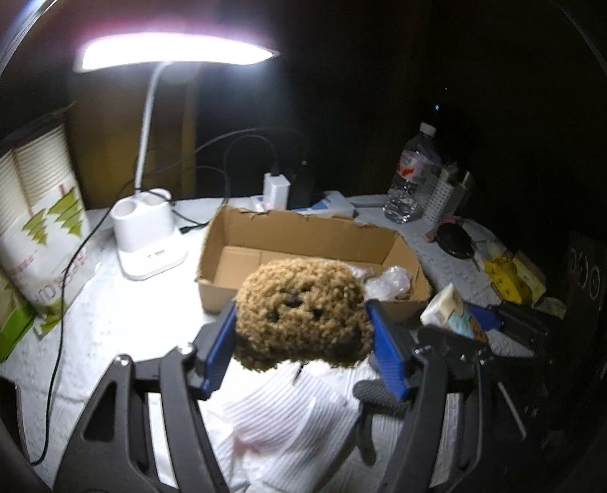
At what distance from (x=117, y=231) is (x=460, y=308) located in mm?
378

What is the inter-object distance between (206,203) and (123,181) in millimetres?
182

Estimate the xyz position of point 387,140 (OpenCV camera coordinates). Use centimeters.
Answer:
(35.3, -43.5, 85.7)

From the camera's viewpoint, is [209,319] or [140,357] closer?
[140,357]

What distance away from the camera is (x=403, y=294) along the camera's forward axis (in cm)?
27.0

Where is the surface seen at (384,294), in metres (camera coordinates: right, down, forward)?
(0.097, 0.059, 0.261)

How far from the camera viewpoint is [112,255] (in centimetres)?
26.0

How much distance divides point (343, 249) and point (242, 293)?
9.84 inches

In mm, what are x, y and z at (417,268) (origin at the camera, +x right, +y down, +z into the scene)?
(150, 31, 278)

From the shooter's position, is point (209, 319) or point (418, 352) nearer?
point (418, 352)

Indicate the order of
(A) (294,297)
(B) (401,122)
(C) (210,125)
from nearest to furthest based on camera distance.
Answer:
(A) (294,297)
(C) (210,125)
(B) (401,122)

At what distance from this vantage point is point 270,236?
0.32m

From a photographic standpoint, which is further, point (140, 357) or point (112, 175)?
point (112, 175)

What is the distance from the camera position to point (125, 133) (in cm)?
28.7

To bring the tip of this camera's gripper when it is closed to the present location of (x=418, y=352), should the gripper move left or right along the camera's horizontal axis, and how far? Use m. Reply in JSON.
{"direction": "right", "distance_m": 0.043}

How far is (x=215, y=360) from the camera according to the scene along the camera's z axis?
2.91 inches

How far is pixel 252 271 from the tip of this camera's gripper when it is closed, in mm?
182

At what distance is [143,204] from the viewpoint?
0.26 m

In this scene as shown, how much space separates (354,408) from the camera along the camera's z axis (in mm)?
190

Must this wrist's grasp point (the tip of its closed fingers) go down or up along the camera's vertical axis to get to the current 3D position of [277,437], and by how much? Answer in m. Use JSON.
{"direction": "down", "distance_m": 0.119}

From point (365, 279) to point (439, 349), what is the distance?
16.6 cm

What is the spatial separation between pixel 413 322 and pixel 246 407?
246 mm

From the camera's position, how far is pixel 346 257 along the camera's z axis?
34.8 cm

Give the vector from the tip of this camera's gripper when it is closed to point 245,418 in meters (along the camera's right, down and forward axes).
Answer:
(-0.044, 0.101, 0.010)

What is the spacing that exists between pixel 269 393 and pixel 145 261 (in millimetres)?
231

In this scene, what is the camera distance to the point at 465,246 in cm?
40.9

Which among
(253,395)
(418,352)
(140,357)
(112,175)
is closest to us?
(418,352)
